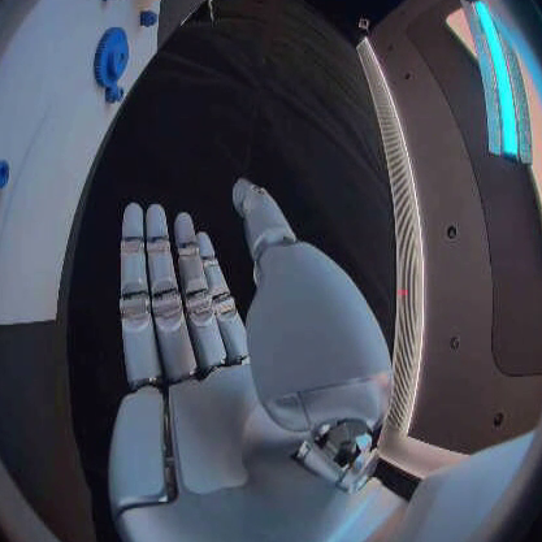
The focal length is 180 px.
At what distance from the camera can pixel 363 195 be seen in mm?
977

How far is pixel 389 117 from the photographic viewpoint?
1.260 meters

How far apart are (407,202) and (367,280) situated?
0.780 metres

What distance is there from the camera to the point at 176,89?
0.469 meters

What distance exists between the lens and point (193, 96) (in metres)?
0.506

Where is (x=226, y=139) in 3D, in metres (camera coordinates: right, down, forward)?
(-0.163, -0.397, 0.574)

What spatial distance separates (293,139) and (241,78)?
1.162 feet

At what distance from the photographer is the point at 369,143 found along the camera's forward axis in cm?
113.3

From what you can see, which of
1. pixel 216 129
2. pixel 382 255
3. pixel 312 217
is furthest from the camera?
pixel 382 255

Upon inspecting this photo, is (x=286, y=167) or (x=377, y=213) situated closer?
(x=286, y=167)

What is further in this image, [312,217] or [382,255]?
[382,255]

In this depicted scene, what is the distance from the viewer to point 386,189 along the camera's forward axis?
3.847ft

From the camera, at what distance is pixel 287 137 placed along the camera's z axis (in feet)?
2.390

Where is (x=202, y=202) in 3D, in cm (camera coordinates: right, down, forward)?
(-22.1, -17.7, 51.9)

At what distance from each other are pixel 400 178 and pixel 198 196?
1.571 metres

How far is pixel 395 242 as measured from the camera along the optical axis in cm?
115.3

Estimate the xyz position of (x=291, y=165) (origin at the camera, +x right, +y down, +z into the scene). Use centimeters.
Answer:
(9.7, -37.3, 72.2)

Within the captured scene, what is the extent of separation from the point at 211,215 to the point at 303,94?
2.790 feet

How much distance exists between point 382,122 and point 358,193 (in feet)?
3.408

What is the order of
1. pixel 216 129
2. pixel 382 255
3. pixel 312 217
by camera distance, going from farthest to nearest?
pixel 382 255, pixel 312 217, pixel 216 129

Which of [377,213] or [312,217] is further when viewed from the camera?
[377,213]

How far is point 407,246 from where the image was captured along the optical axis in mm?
1129

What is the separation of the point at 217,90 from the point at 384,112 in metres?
1.706
